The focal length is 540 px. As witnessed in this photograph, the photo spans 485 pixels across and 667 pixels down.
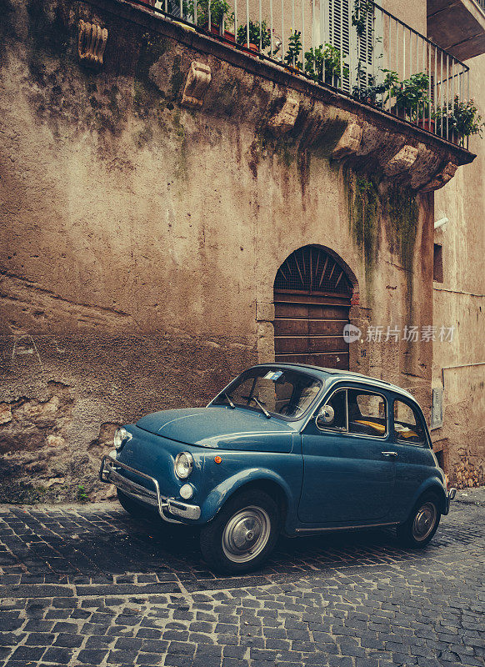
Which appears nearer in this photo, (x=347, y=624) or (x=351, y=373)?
(x=347, y=624)

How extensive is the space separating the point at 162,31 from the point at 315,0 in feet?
14.0

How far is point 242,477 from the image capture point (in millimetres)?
3996

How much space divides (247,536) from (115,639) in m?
1.33

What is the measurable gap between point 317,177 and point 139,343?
395 cm

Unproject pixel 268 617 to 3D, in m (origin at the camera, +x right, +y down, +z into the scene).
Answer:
(0.17, 1.84, 3.53)

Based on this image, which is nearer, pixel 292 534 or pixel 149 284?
pixel 292 534

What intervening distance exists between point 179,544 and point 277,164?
17.4 feet

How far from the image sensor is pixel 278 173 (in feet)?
25.2

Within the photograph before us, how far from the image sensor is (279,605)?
372 centimetres

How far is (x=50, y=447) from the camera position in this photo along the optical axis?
549cm

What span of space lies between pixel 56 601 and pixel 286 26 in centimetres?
845

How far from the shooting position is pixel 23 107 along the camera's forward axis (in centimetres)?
542

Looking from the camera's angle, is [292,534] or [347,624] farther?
[292,534]

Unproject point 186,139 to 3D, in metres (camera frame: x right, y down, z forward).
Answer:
(-0.69, -2.36, 6.63)

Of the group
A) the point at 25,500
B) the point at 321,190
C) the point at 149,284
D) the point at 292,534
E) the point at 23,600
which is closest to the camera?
the point at 23,600

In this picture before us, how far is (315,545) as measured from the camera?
206 inches

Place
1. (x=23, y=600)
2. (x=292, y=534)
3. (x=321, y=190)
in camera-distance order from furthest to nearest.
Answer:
1. (x=321, y=190)
2. (x=292, y=534)
3. (x=23, y=600)

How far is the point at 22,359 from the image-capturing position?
17.6 feet

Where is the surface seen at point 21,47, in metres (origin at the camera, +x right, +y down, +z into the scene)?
(-2.20, -2.84, 5.41)

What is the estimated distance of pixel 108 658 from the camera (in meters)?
2.87

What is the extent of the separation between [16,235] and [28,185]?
527 millimetres

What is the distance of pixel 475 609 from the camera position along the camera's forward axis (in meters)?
4.30
